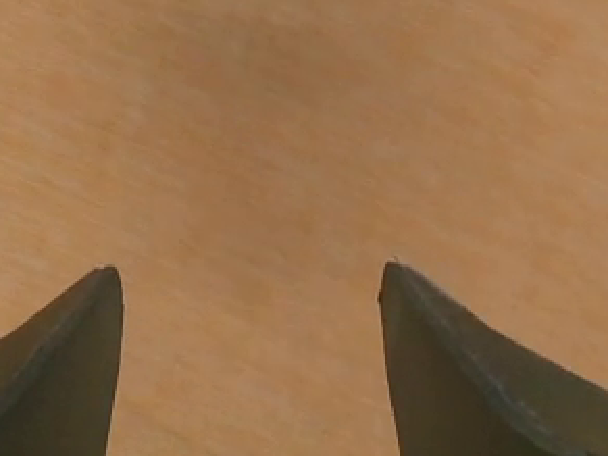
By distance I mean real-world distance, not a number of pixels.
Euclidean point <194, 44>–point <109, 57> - 2.9 cm.
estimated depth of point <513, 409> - 8.5 cm.
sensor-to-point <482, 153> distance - 26.3 cm.
